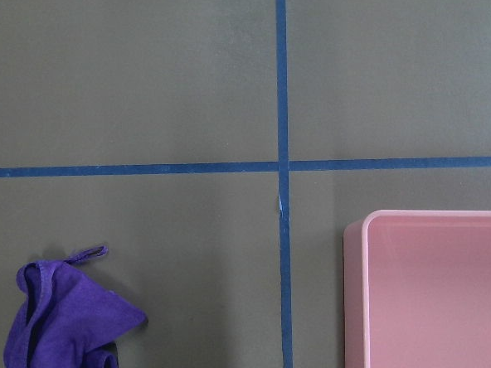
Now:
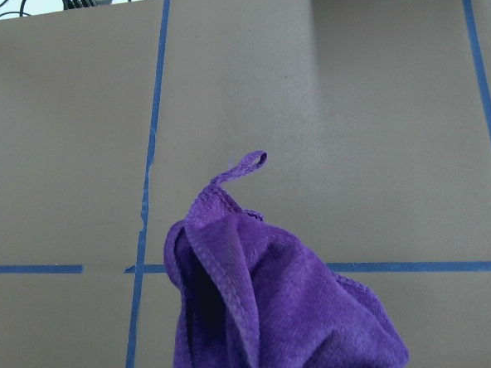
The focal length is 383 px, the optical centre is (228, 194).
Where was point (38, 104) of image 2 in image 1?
out of view
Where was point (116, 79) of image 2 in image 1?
out of view
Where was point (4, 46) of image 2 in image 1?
out of view
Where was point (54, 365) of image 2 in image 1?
out of view
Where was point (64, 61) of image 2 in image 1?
out of view
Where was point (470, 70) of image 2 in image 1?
out of view
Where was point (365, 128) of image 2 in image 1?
[146, 29]
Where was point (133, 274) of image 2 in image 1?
out of view
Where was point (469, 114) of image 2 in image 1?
[250, 16]
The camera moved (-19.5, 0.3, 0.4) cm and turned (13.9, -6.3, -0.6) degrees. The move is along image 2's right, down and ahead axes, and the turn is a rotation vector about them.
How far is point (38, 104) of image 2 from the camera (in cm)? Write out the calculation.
In image 1: out of view, so can't triangulate
Estimated depth ≈ 53.0 cm
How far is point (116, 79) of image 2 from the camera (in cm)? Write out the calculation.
In image 1: out of view, so can't triangulate
Estimated depth ≈ 51.9 cm
